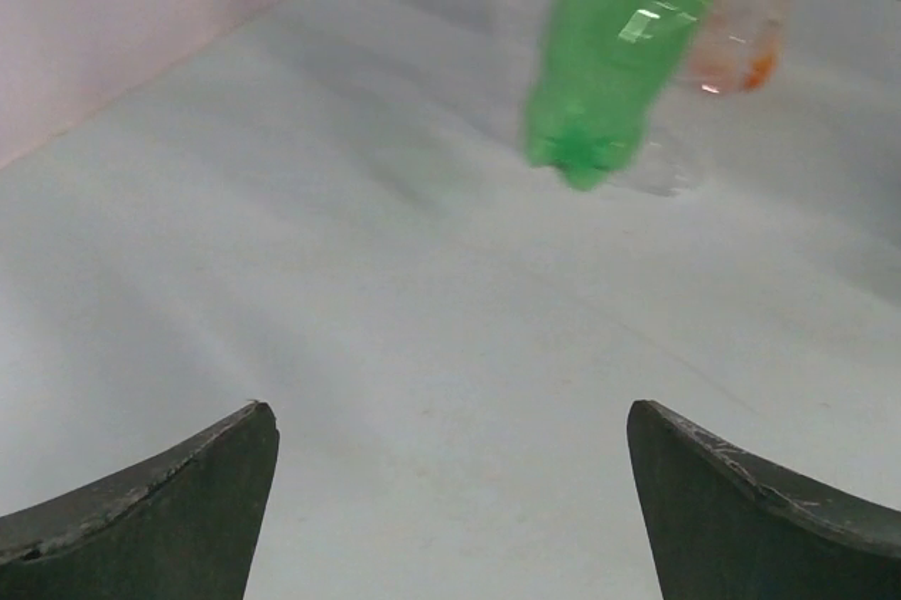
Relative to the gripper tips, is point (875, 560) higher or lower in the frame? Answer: lower
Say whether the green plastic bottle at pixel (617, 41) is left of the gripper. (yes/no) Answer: no
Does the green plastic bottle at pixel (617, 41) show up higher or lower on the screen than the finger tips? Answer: higher
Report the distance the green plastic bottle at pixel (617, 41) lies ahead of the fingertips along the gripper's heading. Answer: 15.5 cm
